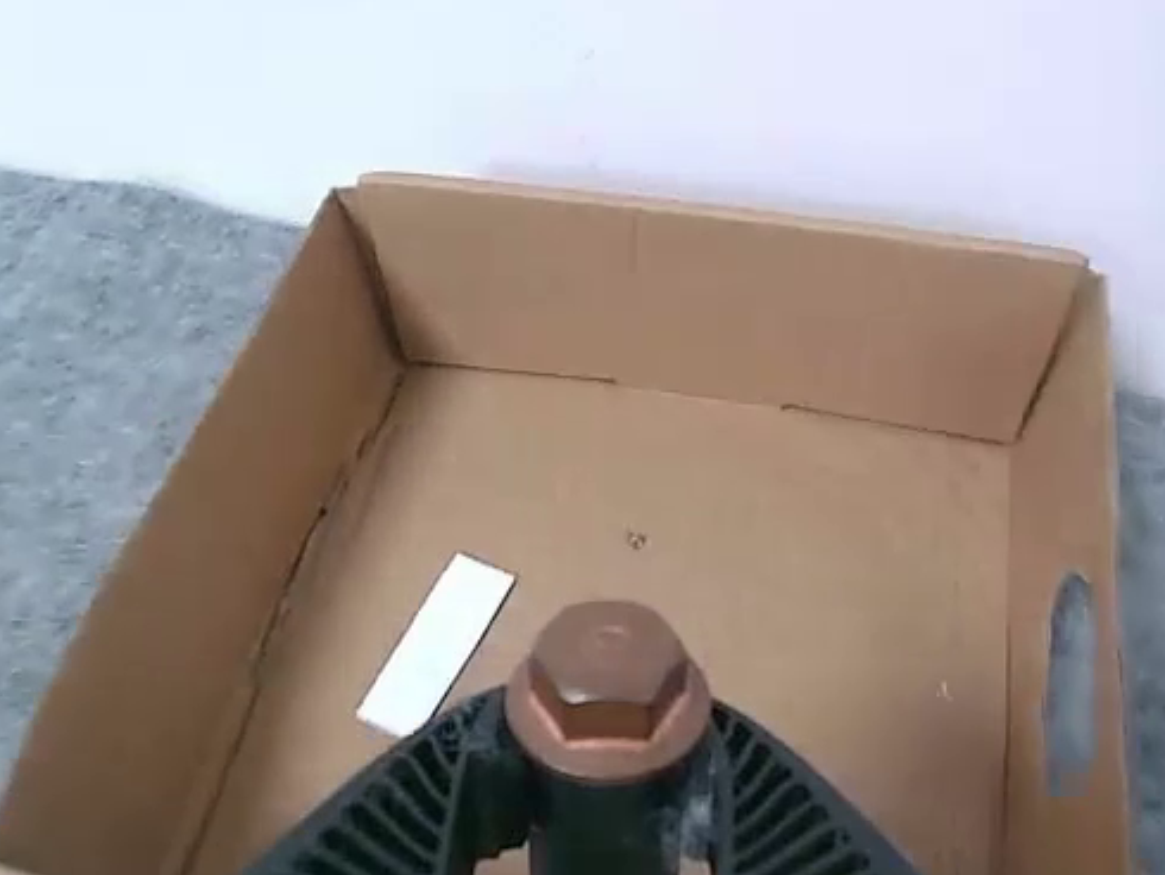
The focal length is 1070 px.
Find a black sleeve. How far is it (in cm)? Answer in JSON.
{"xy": [597, 873], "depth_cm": 12.3}
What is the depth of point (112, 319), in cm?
35.0
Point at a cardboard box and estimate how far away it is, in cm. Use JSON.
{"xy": [690, 331], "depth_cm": 30.3}
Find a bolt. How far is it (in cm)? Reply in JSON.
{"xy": [607, 683], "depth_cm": 11.3}
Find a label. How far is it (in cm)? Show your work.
Location: (433, 643)
Opposite edges: (383, 731), (487, 564)
Apparent span = √((487 - 383)² + (731 - 564)²) = 197 px
True span ≈ 5.3 cm
Depth = focal length · true span / apparent span = 1070 · 5.3 / 197 = 28.8 cm
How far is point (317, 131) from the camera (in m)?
0.337
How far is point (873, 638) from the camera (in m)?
0.280
